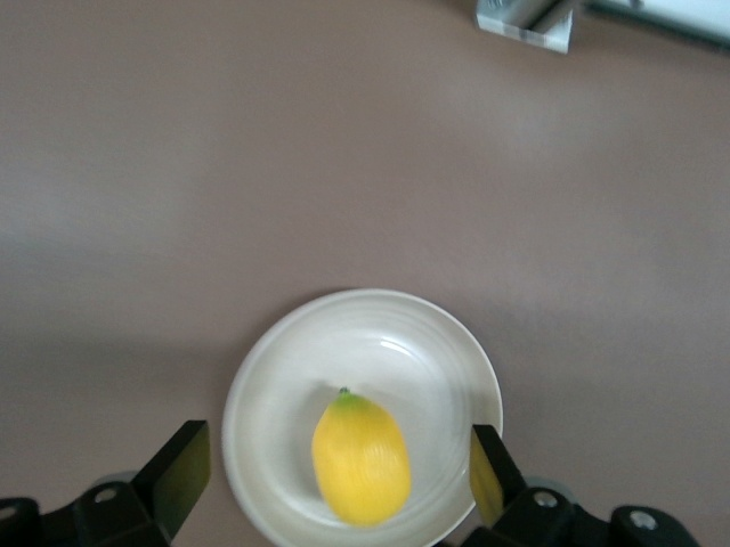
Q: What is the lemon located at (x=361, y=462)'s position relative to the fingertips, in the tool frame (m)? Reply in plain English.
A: 0.006 m to the right, 0.056 m down and 0.094 m forward in the hand's frame.
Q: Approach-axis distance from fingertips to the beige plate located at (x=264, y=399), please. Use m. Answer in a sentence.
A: That'd be 0.139 m.
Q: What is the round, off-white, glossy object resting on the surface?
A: A plate
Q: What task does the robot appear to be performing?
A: Picking up or placing a fruit
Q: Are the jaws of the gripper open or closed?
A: Open
